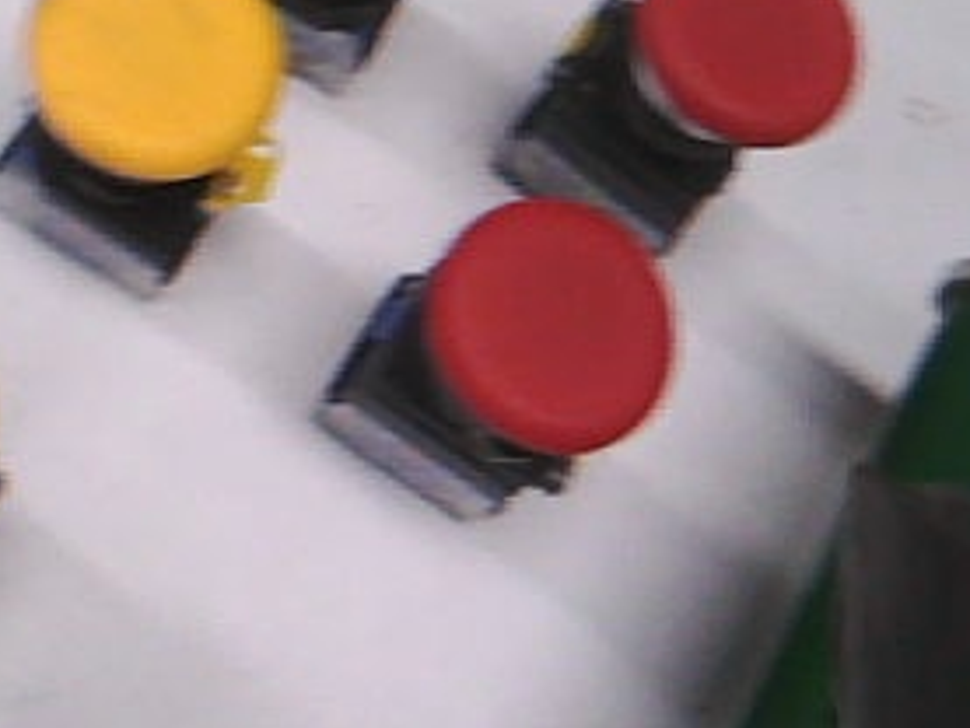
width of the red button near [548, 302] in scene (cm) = 3.7
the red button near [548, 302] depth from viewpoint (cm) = 25.1
